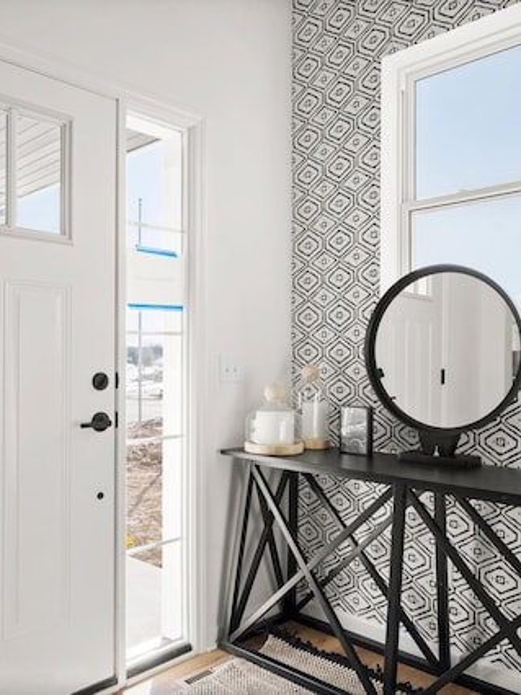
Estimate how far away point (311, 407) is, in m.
2.469
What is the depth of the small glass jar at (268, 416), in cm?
233.2
